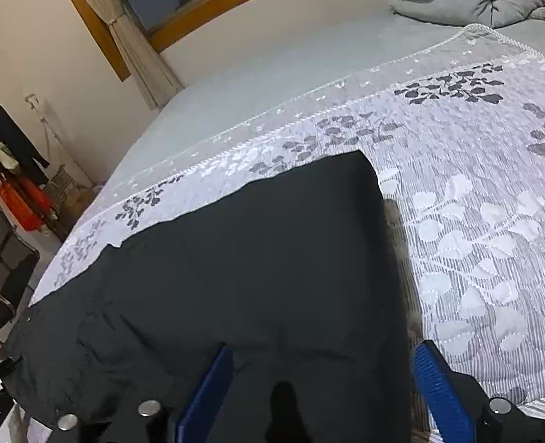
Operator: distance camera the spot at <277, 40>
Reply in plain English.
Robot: 1.86m.
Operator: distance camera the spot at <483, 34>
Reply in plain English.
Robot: 0.44m.
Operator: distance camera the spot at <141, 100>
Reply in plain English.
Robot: 2.27m.
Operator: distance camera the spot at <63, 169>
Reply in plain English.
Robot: 2.31m.
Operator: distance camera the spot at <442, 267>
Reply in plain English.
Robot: 0.19m.
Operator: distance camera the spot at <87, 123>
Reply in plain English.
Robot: 2.40m.
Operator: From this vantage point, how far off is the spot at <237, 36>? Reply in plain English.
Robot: I'd say 1.88m.
